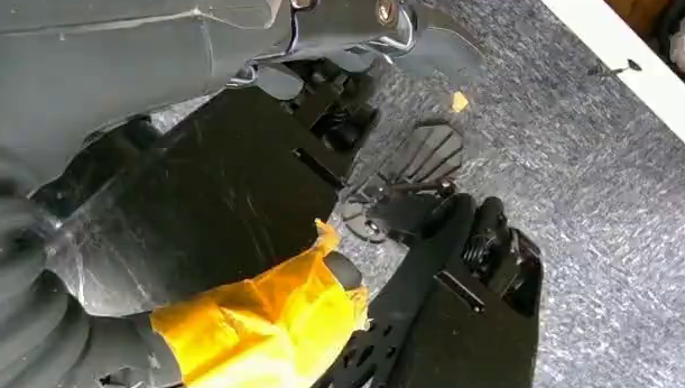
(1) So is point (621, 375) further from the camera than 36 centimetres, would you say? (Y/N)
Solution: Y
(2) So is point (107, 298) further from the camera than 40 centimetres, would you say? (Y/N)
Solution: N
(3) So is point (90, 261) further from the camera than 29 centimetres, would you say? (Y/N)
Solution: N
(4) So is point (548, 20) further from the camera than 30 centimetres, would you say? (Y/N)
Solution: Y
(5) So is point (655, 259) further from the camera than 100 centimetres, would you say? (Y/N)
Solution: N
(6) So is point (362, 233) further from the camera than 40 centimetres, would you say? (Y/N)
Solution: Y
